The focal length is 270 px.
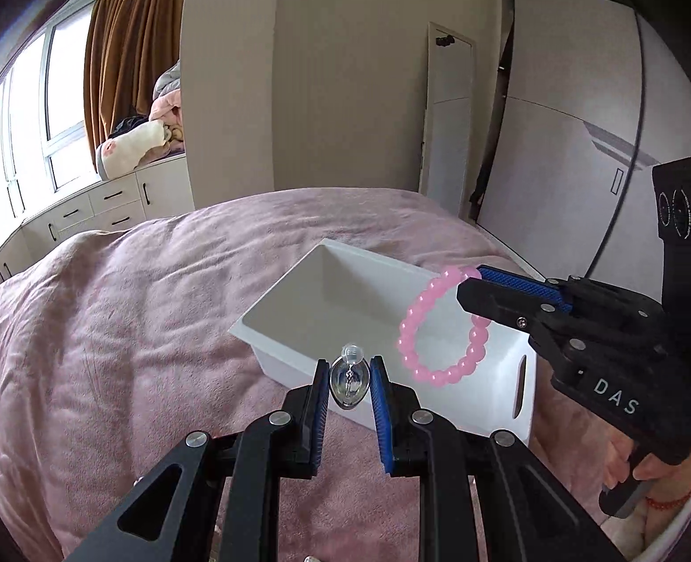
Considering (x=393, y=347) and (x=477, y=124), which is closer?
(x=393, y=347)

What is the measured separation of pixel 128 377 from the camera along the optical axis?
25.7 cm

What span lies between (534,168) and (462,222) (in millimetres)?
1162

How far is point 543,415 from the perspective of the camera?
253 mm

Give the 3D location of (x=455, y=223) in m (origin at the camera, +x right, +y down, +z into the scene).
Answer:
(0.255, -0.136, 0.586)

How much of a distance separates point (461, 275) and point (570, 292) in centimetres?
6.8

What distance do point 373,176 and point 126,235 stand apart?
119.5 cm

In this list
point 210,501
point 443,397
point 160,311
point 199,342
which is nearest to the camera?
point 210,501

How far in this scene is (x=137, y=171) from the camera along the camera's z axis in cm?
104.5

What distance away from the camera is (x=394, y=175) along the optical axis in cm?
142.2

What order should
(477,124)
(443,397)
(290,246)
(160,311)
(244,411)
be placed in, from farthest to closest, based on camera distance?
(477,124) > (290,246) > (160,311) > (443,397) > (244,411)

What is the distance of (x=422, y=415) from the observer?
0.245ft

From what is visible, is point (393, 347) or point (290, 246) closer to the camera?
point (393, 347)

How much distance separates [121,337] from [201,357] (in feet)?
0.495

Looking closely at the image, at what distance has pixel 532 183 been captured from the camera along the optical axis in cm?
125.4

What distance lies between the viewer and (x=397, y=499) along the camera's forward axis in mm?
193

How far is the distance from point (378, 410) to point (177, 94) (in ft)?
5.196

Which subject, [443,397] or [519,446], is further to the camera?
[443,397]

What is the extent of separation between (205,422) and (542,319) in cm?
31.1

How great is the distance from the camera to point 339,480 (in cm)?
21.1

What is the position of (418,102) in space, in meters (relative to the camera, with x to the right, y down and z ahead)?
(0.388, -0.966, 1.192)

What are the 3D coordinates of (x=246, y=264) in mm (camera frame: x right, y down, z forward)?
(-172, -30, 449)

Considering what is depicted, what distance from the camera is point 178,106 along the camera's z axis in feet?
3.294
